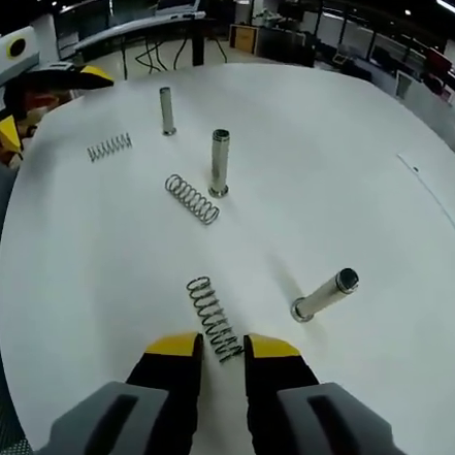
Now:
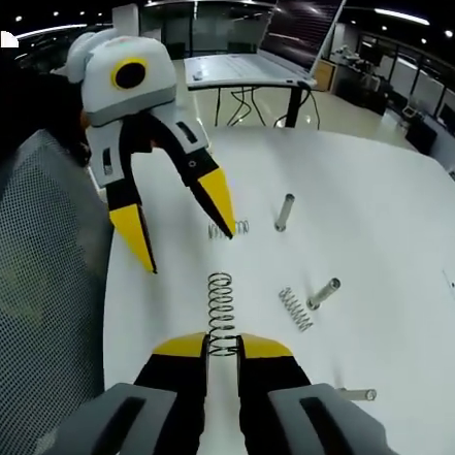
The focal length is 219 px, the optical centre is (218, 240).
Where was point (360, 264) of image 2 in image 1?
[283, 148]
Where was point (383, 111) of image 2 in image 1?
[312, 64]
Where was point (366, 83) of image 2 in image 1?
[291, 40]
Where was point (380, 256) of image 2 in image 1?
[309, 140]
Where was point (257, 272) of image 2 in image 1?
[143, 176]
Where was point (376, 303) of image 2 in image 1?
[318, 183]
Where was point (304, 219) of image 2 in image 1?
[202, 121]
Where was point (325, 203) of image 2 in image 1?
[229, 107]
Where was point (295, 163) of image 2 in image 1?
[194, 87]
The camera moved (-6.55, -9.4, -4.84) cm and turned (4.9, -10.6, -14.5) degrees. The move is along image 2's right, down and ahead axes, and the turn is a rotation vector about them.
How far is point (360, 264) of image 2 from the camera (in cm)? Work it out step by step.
In image 1: (283, 148)
Lens distortion: too large to triangulate
Depth by eye ≈ 26.3 cm
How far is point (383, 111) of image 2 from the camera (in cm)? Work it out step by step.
In image 1: (312, 64)
Lens distortion: too large to triangulate
Depth by eye ≈ 317.7 cm
